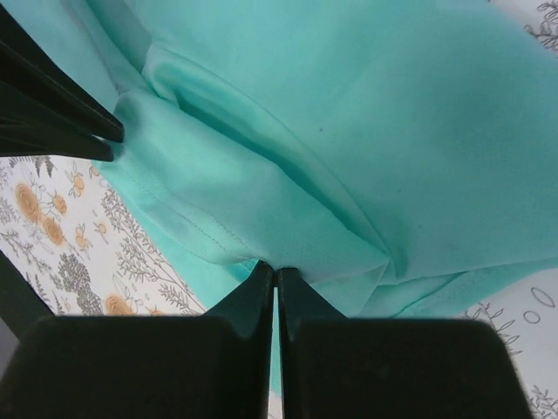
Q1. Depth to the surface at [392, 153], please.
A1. 15.7 cm

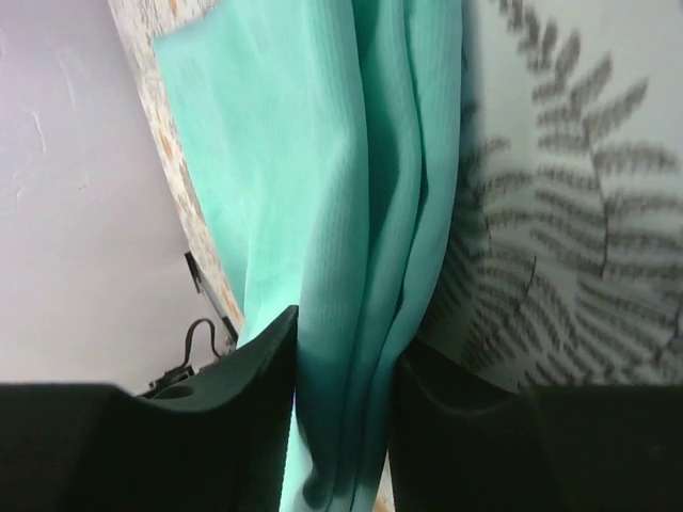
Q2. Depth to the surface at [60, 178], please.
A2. 64.6 cm

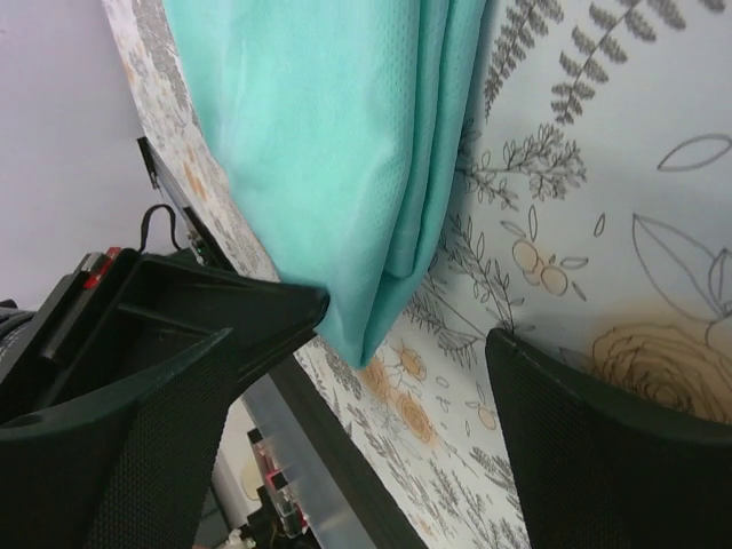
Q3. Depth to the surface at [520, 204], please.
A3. 12.0 cm

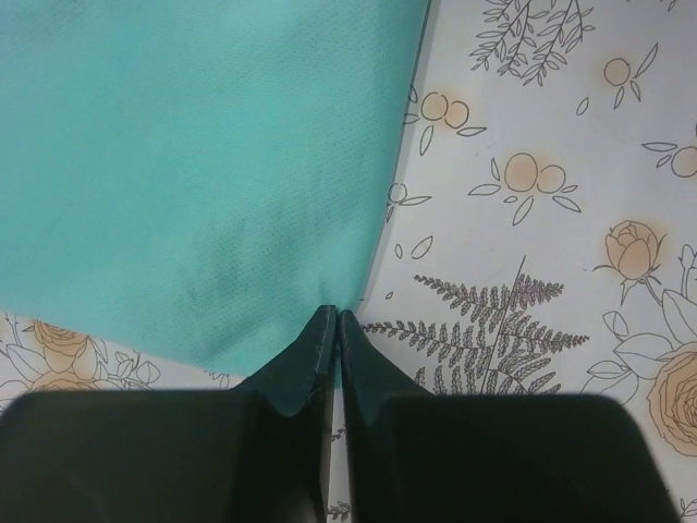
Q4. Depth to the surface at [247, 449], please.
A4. 3.1 cm

